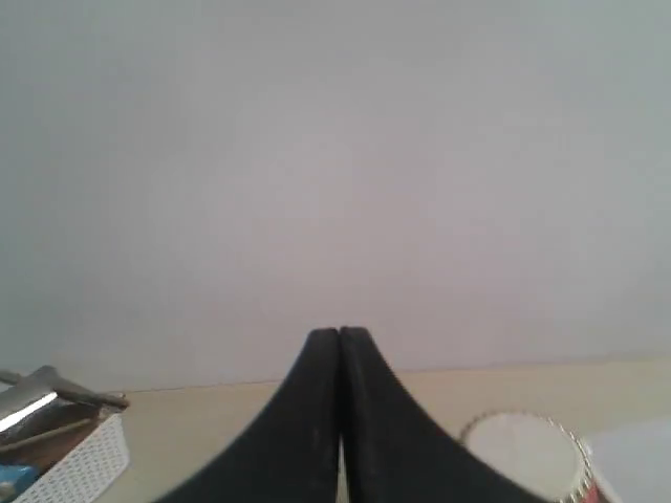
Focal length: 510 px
From the lens, the spot at <389, 202> is about twenty-five inches away.
The depth at the spot at <60, 149> is twenty-four inches.
The spot at <58, 231> and the spot at <305, 99> are fourteen inches apart.
From where the picture was taken, the spot at <570, 176> is about twenty-four inches away.
The z-distance from the camera to the spot at <58, 231> is twenty-six inches.
The spot at <256, 183> appears at a camera distance of twenty-five inches.
The distance separating the spot at <570, 176> and the spot at <256, 183> is roughly fifteen inches.
